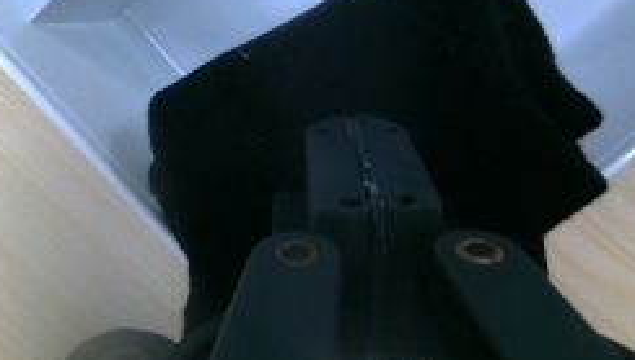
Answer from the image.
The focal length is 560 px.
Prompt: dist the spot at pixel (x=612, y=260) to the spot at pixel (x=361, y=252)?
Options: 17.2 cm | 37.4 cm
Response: 17.2 cm

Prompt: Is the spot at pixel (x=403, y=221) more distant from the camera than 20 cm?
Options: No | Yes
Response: No

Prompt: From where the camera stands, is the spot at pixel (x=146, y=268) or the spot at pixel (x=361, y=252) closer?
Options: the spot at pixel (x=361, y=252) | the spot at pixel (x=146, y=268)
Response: the spot at pixel (x=361, y=252)

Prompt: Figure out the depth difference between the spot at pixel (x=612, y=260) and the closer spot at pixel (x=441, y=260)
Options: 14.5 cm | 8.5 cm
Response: 14.5 cm

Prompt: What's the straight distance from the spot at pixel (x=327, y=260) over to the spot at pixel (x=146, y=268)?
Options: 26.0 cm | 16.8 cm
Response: 16.8 cm

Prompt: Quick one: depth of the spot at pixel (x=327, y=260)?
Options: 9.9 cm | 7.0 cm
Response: 7.0 cm

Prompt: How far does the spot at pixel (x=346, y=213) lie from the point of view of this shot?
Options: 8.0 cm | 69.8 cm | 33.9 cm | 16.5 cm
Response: 8.0 cm

